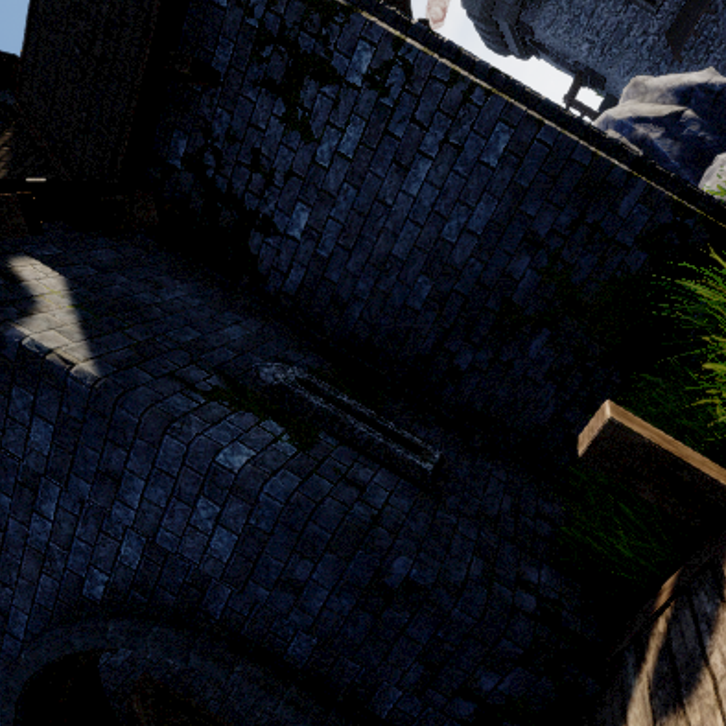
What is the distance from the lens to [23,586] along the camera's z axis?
5024 mm

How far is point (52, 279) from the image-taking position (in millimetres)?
5045

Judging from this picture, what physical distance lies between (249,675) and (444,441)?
2.88 m

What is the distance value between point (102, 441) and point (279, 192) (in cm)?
343

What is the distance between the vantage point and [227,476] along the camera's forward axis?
3971mm

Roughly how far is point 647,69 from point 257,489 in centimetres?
3658

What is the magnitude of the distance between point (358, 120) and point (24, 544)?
15.7 ft

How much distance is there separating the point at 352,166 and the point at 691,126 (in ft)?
29.0

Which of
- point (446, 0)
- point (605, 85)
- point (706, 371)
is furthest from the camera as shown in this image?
point (446, 0)

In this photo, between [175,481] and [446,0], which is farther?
[446,0]

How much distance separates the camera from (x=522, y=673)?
11.9 feet

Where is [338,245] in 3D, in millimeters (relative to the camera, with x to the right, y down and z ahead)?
(-227, -1198, 6534)

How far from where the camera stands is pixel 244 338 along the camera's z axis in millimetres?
6074

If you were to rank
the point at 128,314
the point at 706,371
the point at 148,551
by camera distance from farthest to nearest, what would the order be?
the point at 128,314
the point at 706,371
the point at 148,551

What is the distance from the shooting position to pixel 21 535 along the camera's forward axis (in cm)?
484

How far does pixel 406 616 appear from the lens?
150 inches

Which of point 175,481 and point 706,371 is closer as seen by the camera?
point 175,481

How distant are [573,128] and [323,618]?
16.9ft

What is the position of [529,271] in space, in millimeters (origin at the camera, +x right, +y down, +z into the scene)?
(1692, -890, 5926)

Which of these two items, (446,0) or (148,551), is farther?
(446,0)

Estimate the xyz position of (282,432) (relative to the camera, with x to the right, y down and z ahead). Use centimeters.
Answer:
(-59, 54, 450)

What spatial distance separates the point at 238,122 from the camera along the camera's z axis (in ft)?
21.5

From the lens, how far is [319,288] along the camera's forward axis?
6.73 m
